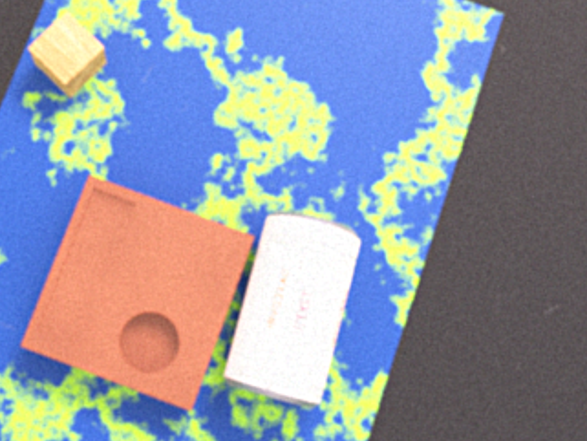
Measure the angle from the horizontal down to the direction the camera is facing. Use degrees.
Roughly 79 deg
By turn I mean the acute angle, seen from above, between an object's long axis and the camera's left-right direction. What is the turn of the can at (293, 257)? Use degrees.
Roughly 75 deg
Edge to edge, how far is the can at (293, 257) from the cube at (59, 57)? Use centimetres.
Roughly 16.6 centimeters
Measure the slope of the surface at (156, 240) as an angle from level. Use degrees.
Roughly 0 deg
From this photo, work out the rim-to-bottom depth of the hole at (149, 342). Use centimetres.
Roughly 1.3 centimeters
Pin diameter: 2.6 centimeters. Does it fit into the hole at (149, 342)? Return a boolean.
True
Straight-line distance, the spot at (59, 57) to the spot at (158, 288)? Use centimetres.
Roughly 17.7 centimeters
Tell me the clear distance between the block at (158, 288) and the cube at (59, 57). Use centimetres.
Roughly 6.6 centimeters
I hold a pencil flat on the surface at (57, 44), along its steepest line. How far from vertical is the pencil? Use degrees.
Roughly 90 deg
